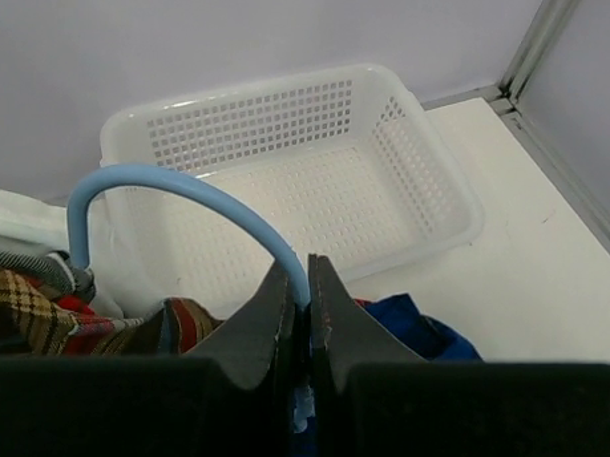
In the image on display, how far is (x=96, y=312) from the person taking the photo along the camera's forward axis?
0.799 feet

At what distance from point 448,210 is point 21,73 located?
1.449 feet

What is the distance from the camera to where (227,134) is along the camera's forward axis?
612 mm

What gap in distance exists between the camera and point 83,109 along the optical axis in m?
0.536

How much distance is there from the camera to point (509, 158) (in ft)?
2.302

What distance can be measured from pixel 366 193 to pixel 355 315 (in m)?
0.552

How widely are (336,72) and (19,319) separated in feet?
1.629

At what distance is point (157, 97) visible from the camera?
560 millimetres

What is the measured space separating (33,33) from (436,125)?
509mm

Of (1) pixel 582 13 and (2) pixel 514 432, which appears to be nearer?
(2) pixel 514 432

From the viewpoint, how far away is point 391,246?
60.5 centimetres

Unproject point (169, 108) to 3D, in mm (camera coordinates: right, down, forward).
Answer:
(-146, -130, 557)

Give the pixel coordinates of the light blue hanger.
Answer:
(177, 183)

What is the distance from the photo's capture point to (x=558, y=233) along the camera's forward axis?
25.27 inches

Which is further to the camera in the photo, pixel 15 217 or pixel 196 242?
pixel 196 242

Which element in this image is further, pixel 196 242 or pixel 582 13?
pixel 582 13

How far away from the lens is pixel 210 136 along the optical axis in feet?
1.976

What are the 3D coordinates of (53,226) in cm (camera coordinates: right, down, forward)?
(-11.8, -0.1, 24.5)
